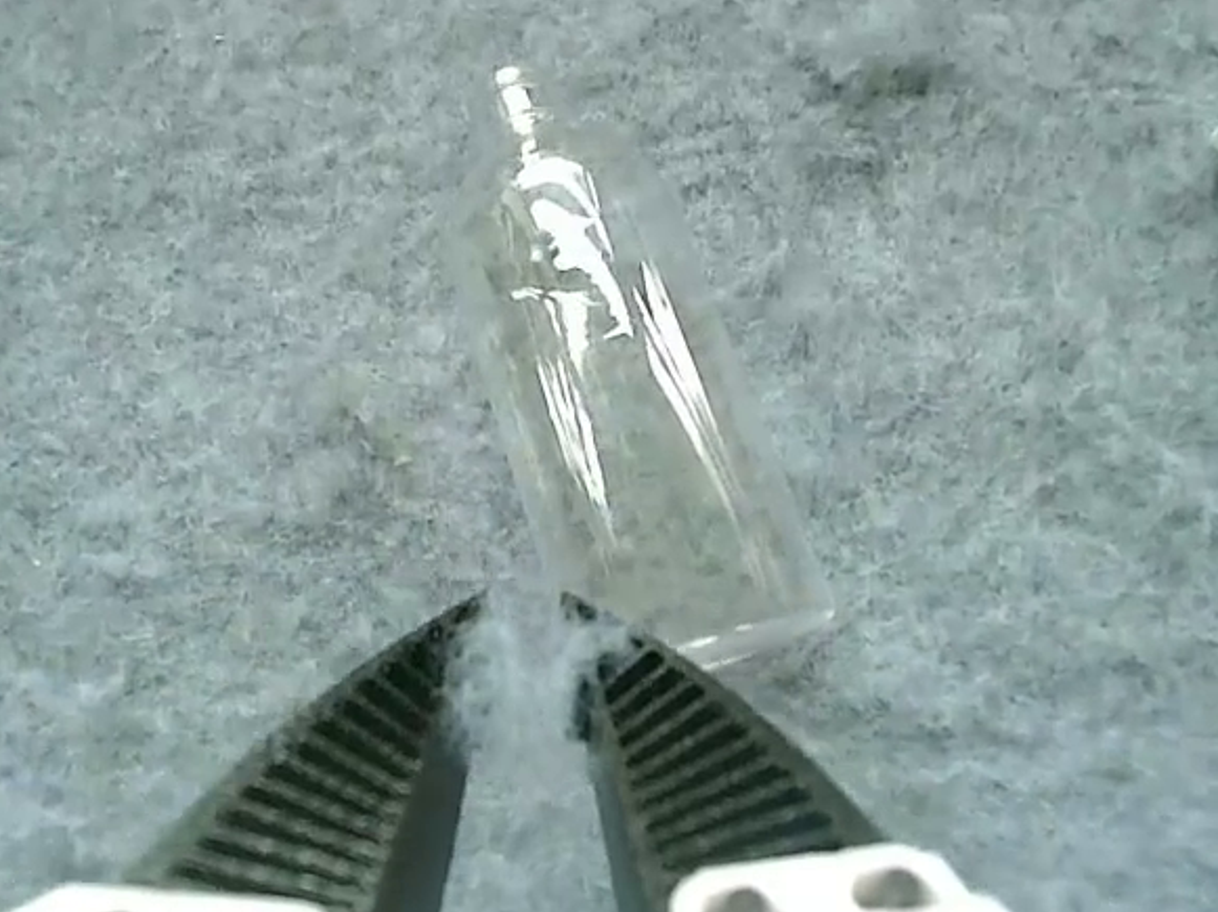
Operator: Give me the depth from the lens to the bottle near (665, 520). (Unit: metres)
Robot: around 0.176 metres
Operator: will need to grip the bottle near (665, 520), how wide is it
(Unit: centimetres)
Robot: around 4.7 centimetres
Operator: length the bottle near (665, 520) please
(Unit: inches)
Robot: around 5.1 inches
